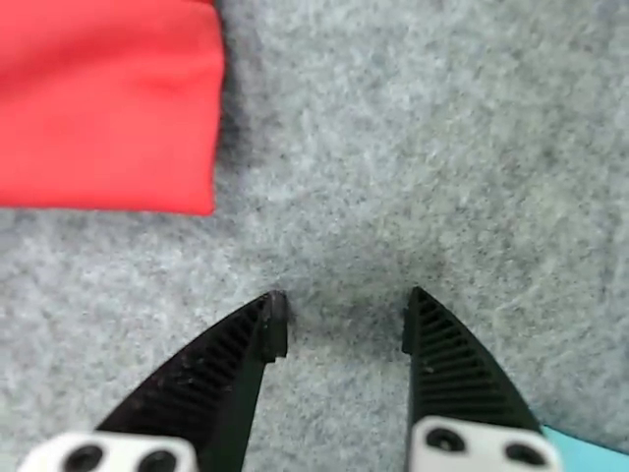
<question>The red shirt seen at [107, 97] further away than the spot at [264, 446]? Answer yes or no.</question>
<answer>No.</answer>
